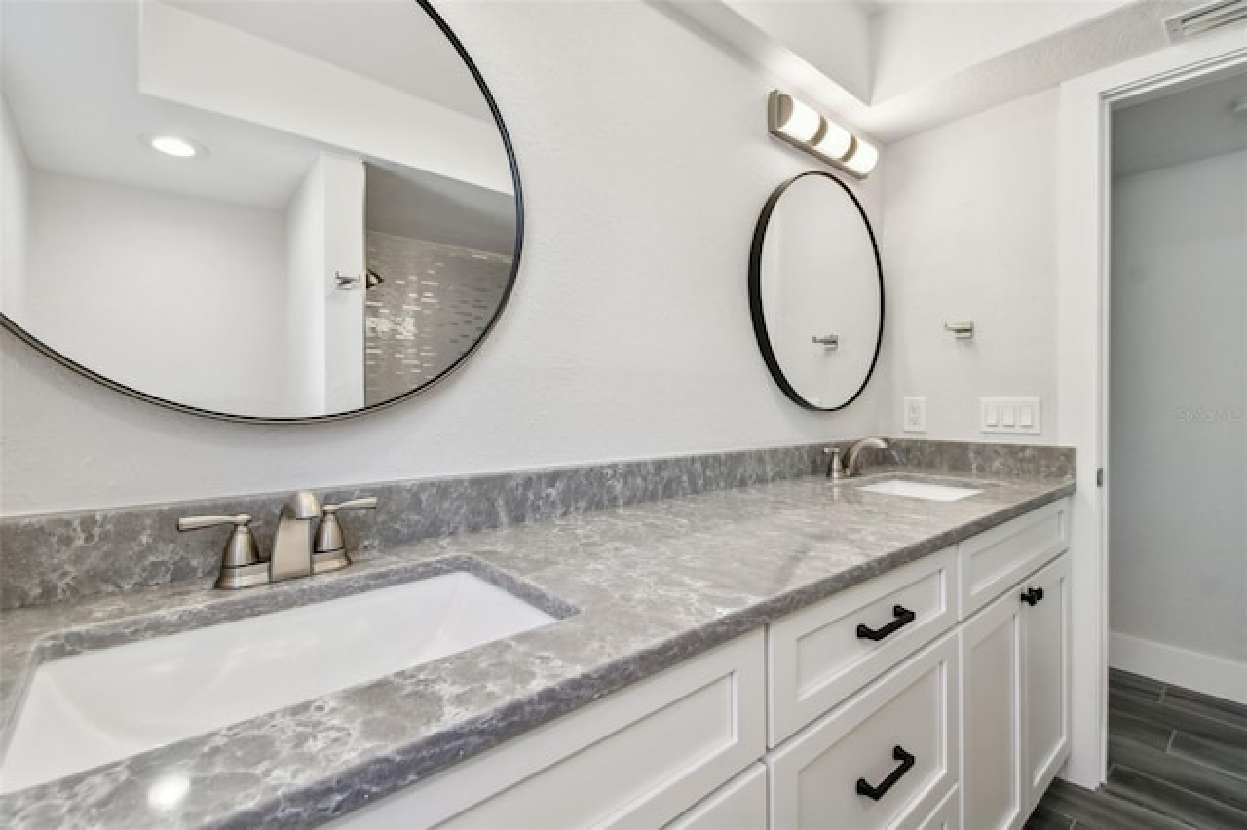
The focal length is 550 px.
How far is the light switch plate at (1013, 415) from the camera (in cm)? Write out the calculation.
Endpoints: (979, 415), (1040, 415)
Real span ≈ 19.7 cm
Span in pixels = 1040 − 979 = 61 px
Distance = focal length × real span ÷ span in pixels = 550 × 19.7 ÷ 61 = 177.6 cm
